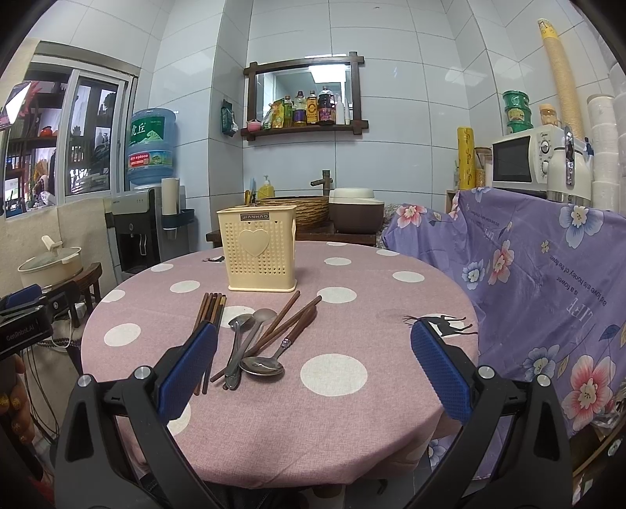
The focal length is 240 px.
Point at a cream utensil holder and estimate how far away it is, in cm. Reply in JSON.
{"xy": [257, 235], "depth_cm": 42.2}
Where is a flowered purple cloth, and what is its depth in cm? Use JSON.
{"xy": [509, 235], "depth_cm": 62.9}
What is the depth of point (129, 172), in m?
0.89
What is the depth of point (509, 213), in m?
0.65
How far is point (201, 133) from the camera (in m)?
1.04
